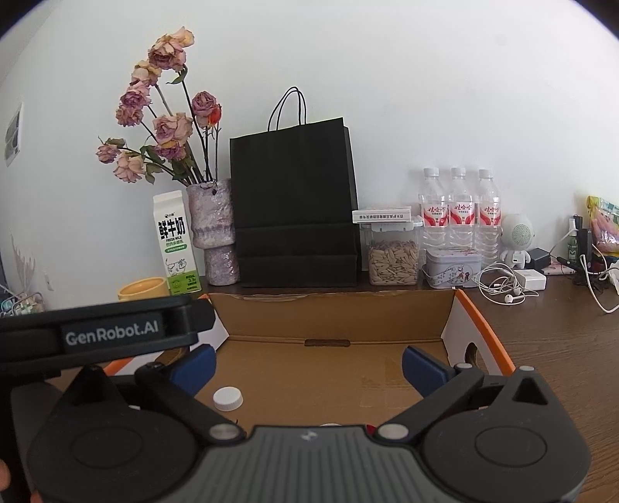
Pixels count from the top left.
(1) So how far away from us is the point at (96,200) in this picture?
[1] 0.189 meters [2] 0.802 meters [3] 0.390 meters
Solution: [2] 0.802 meters
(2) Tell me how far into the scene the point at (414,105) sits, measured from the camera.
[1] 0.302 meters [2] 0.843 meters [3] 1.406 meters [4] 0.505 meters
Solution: [4] 0.505 meters
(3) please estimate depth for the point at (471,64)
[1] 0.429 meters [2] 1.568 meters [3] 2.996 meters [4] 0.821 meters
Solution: [1] 0.429 meters
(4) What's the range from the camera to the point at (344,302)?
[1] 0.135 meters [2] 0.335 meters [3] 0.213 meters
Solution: [2] 0.335 meters
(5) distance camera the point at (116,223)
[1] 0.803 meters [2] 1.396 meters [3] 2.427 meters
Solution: [1] 0.803 meters
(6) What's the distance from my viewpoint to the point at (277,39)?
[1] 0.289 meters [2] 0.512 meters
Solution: [2] 0.512 meters
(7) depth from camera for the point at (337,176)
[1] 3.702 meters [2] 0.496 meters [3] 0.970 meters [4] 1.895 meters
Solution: [2] 0.496 meters
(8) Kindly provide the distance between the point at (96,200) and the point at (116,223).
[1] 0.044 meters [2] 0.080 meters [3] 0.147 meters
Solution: [3] 0.147 meters
